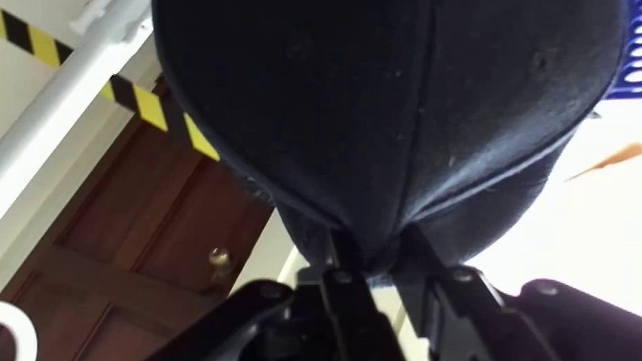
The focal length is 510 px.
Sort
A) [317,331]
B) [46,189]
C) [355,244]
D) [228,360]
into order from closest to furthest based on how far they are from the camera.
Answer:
[228,360]
[317,331]
[355,244]
[46,189]

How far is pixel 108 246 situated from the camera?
67.97 inches

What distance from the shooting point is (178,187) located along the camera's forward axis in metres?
1.819

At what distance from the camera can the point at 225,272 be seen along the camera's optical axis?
5.195ft

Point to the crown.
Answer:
(392, 80)

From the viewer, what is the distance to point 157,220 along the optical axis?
175.4 cm

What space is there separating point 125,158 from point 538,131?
197.1 centimetres

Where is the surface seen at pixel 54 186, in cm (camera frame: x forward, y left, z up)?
(174.2, 95.3, -2.1)

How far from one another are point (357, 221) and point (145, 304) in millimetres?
1584

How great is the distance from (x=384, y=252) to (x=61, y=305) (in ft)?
5.770

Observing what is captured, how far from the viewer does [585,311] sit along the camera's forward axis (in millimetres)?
115

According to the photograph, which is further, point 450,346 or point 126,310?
point 126,310

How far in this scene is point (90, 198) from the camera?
185.6cm

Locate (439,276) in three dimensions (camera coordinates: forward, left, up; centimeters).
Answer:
(12.9, -3.0, -2.4)

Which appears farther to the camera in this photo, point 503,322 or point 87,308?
point 87,308

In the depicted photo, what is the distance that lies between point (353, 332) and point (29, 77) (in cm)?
183.5

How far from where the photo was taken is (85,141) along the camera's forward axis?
182.2cm

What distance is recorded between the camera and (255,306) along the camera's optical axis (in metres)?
0.112
